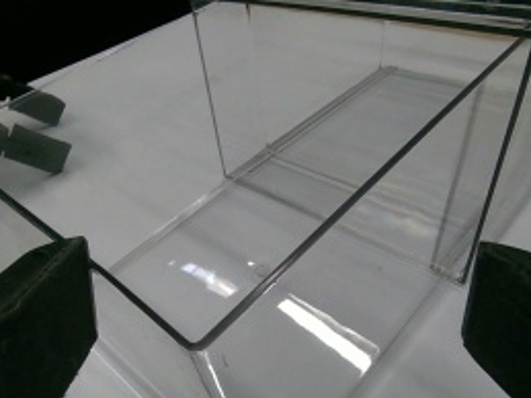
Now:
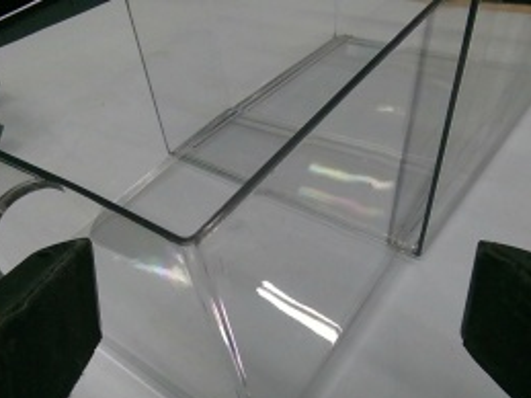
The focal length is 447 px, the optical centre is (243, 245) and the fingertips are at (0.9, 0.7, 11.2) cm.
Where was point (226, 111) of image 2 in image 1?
[279, 139]
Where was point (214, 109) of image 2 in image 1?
[267, 136]
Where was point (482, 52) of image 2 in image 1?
out of view
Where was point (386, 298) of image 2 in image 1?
[429, 320]
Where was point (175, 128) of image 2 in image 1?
[232, 151]
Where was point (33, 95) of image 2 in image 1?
[97, 115]
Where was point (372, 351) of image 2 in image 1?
[412, 366]
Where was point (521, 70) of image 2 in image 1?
out of view
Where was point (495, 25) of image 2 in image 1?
out of view
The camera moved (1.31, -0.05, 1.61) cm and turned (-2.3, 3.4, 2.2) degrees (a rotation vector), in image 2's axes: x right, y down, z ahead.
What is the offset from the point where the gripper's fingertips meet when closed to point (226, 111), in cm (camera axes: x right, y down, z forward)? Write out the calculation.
Match in image 1: (279, 139)
Lens distortion: small
With the camera's turn undone = (279, 139) rotated by (2.3, -3.4, -2.2) degrees = (248, 119)
Parallax in x = 248 − 226 = 22 px
Pixels from centre = 248 − 243 = 5 px
Depth = (focal length × move right − pixels from centre × move ahead) / parallax = (447 × 1.31 − 5 × 1.61) / 22 = (585.57 − 8.05) / 22 = 577.52 / 22 = 26.3 cm
Right of the camera = (x − centre x) × depth / focal length = (226 − 243) × 26.3 / 447 = -1.0 cm
Down from the camera = (y − centre y) × depth / focal length = (111 − 245) × 26.3 / 447 = -7.9 cm
Offset = (right, down, depth) − fingertips = (-1.0, -7.9, 26.3) − (0.9, 0.7, 11.2) = (-1.9, -8.6, 15.1) cm
Between the fingers? no
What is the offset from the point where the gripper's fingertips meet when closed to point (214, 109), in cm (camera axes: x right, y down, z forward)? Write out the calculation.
Match in image 1: (267, 136)
Lens distortion: small
With the camera's turn undone = (267, 136) rotated by (2.3, -3.4, -2.2) degrees = (236, 117)
Parallax in x = 236 − 214 = 22 px
Pixels from centre = 236 − 243 = -7 px
Depth = (focal length × move right − pixels from centre × move ahead) / parallax = (447 × 1.31 − (-7) × 1.61) / 22 = (585.57 − (-11.27)) / 22 = 596.84 / 22 = 27.1 cm
Right of the camera = (x − centre x) × depth / focal length = (214 − 243) × 27.1 / 447 = -1.8 cm
Down from the camera = (y − centre y) × depth / focal length = (109 − 245) × 27.1 / 447 = -8.2 cm
Offset = (right, down, depth) − fingertips = (-1.8, -8.2, 27.1) − (0.9, 0.7, 11.2) = (-2.7, -8.9, 15.9) cm
Between the fingers? no
